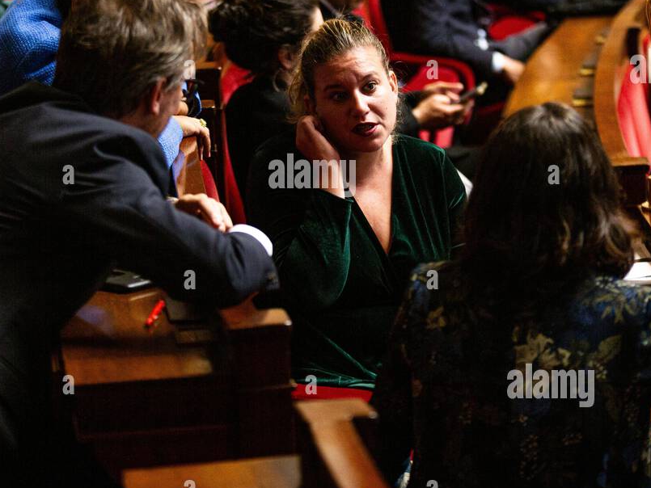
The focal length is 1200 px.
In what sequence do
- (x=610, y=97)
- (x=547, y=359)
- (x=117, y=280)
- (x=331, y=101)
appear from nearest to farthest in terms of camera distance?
(x=547, y=359)
(x=117, y=280)
(x=331, y=101)
(x=610, y=97)

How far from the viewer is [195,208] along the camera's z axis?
1.45 meters

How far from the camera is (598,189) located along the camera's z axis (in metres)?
1.26

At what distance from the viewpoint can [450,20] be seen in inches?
154

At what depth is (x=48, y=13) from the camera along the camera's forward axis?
1724mm

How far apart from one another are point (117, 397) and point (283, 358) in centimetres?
18

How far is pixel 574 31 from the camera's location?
3.72m

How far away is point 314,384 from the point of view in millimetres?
1767

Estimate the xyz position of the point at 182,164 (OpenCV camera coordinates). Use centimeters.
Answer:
(-22, -12, 180)

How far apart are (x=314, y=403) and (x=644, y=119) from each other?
220 cm

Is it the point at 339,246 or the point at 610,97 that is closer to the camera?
the point at 339,246

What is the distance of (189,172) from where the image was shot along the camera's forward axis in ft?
6.08

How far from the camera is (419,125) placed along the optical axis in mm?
3148

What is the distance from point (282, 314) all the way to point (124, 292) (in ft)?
1.03

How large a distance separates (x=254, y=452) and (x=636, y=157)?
1.21 metres

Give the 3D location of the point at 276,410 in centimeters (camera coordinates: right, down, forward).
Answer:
(-5, 18, 133)

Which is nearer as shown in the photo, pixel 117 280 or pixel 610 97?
pixel 117 280

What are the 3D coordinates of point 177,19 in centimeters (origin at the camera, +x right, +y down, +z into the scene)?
(-17, -25, 134)

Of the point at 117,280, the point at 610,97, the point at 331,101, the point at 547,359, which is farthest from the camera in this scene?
the point at 610,97

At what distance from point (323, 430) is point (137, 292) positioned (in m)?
0.46

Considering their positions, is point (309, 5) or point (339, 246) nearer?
point (339, 246)

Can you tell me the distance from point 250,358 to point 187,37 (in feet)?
1.21

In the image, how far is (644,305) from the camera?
1240 millimetres
